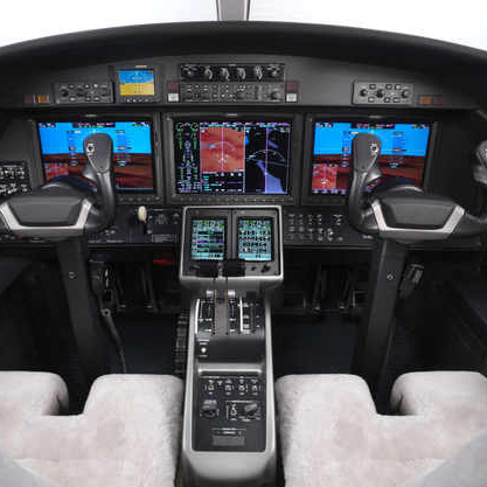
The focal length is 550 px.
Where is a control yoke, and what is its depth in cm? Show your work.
Location: (404, 229)
Endpoints: (353, 369), (486, 140)
Apparent size = √((486 − 353)² + (369 − 140)²) = 265 px
Real size ≈ 55.2 cm
Distance = focal length × real size / apparent size = 550 × 55.2 / 265 = 114.6 cm
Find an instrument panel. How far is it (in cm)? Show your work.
Location: (227, 139)
Endpoints: (2, 139), (468, 146)
Apparent size = √((468 − 2)² + (146 − 139)²) = 466 px
Real size ≈ 133.7 cm
Distance = focal length × real size / apparent size = 550 × 133.7 / 466 = 157.8 cm
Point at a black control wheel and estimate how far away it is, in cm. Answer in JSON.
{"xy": [47, 200], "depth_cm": 114.3}
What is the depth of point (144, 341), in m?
1.765
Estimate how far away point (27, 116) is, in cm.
159.2
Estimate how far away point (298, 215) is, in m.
1.633
